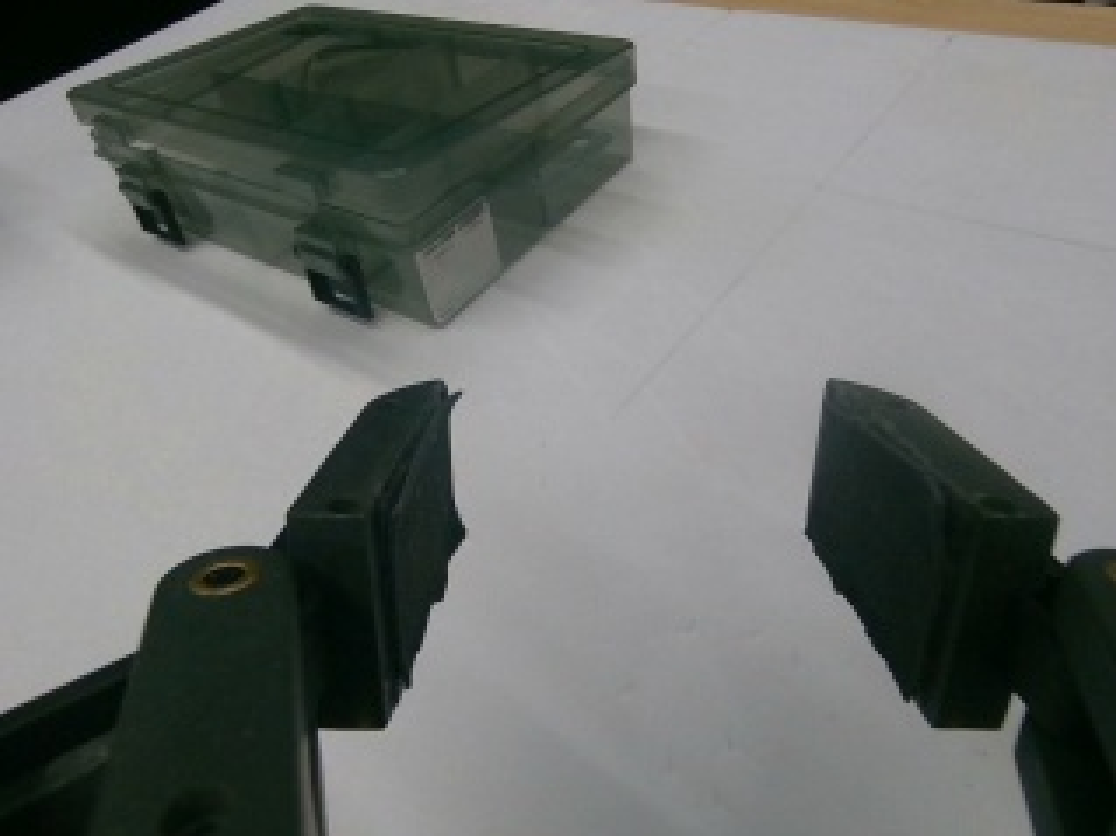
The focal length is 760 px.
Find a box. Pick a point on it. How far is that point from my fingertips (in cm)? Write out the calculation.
Where the fingertips would meet: at (632, 464), depth ≈ 11.2 cm
Box: at (456, 162), depth ≈ 23.5 cm
Ahead = object depth - fingertip depth = 23.5 - 11.2 = 12.3 cm
Right of the fingertips ≈ -4.5 cm
Down from the fingertips ≈ -8.6 cm
Distance = sqrt(ahead^2 + right^2 + down^2) = sqrt(12.3^2 + (-4.5)^2 + (-8.6)^2) = 15.7 cm
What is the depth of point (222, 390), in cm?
25.4
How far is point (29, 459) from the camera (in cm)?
24.4
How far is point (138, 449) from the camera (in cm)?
23.9
